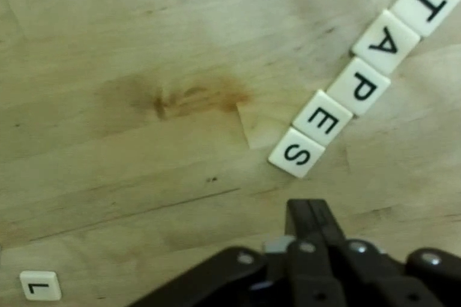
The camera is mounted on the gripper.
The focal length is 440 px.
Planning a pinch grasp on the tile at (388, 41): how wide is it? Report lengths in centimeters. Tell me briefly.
The breadth of the tile at (388, 41) is about 1.9 cm.
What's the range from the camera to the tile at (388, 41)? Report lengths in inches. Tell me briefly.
Measured from the camera, the tile at (388, 41) is 6.7 in away.
